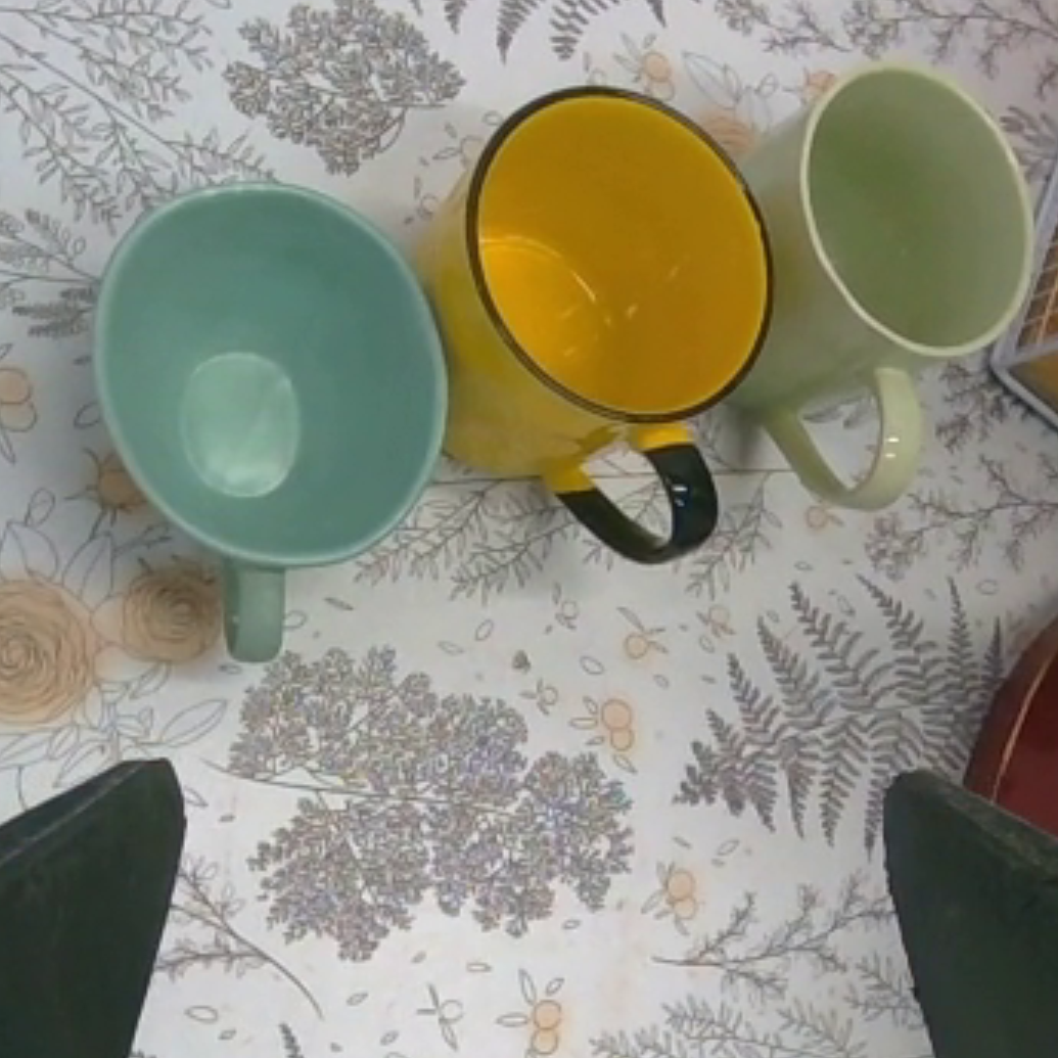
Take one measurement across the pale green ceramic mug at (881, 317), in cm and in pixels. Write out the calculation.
Actual span ~ 12.8 cm
Endpoints: (872, 508), (895, 64)
Apparent span = sqrt((895 - 872)**2 + (508 - 64)**2) = 445 px
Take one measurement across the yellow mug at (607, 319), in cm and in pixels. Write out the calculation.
Actual span ~ 8.9 cm
Endpoints: (424, 271), (753, 358)
Apparent span = sqrt((753 - 424)**2 + (358 - 271)**2) = 340 px
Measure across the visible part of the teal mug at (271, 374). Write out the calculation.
Actual span ~ 9.3 cm
Endpoints: (172, 200), (368, 543)
Apparent span = sqrt((368 - 172)**2 + (543 - 200)**2) = 395 px
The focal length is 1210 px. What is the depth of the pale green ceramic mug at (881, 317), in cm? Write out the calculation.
Distance from the camera = focal length * actual span / apparent span = 1210 * 12.8 / 445 = 34.8 cm
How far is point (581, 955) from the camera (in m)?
0.378
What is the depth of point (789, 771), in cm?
41.6
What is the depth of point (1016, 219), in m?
0.362
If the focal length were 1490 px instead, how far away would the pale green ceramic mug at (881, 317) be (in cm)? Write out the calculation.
Distance from the camera = focal length * actual span / apparent span = 1490 * 12.8 / 445 = 42.9 cm
